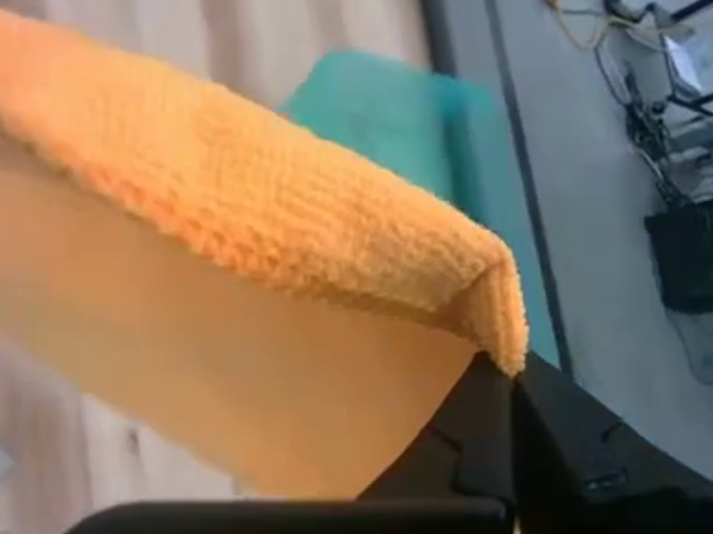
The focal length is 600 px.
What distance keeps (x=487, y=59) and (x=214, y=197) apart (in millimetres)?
2155

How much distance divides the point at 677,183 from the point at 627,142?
38.0 cm

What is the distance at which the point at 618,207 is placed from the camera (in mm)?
2411

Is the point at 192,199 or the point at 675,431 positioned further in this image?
the point at 675,431

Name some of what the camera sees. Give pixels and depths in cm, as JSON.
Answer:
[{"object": "orange towel", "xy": [489, 312], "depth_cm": 10.1}]

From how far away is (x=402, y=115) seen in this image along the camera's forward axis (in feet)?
1.676

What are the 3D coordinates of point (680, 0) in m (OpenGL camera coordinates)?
(1.971, 1.628, -3.402)

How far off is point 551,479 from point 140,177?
82 millimetres

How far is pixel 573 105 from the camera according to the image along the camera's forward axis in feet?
7.785

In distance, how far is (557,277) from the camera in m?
2.004

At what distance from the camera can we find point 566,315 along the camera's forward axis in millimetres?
1989

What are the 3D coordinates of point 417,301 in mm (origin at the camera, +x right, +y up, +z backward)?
(11, -6, -107)

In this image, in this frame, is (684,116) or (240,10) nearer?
(240,10)

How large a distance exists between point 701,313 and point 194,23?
2.798 m

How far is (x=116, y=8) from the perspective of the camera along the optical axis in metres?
0.390

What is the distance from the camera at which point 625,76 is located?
274.5cm

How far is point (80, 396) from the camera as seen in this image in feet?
1.089

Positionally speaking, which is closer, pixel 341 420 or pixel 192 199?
pixel 192 199
